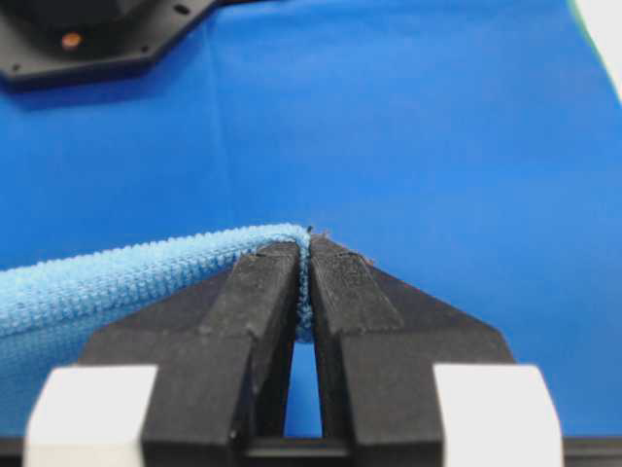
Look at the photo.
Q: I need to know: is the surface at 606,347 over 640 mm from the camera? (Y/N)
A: N.
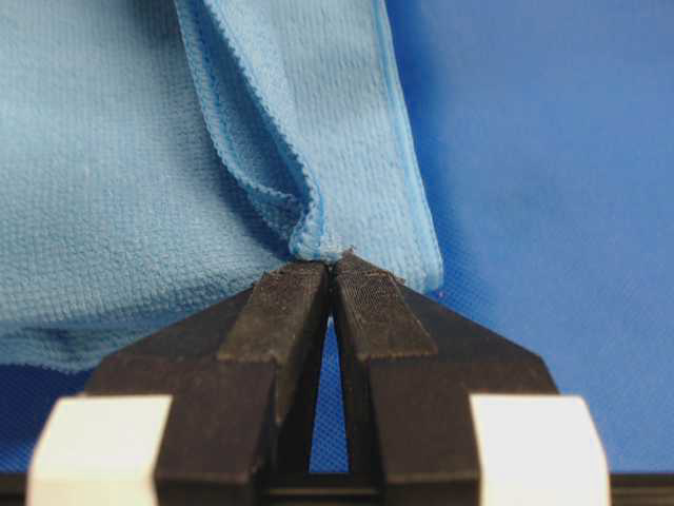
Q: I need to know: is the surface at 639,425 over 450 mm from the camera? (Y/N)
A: N.
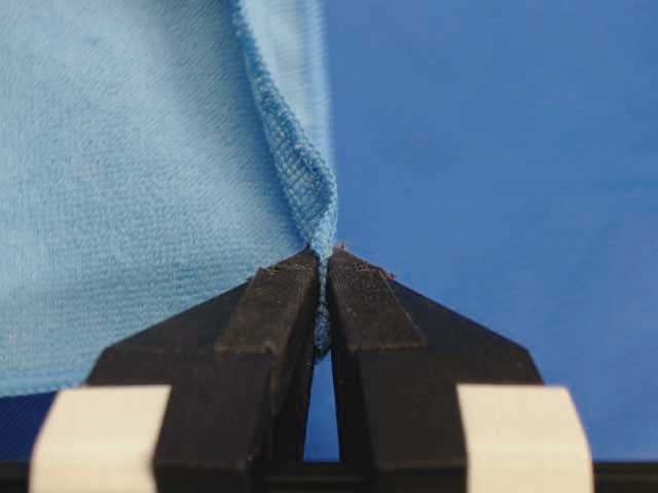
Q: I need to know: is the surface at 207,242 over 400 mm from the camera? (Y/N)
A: N.
